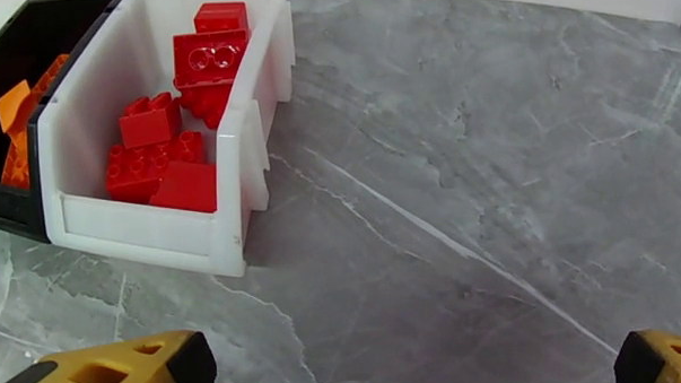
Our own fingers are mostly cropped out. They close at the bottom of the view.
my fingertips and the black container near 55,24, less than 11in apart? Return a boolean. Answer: False
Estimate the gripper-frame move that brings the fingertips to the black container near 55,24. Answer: 11.3in left, then 1.2in up, then 9.3in forward
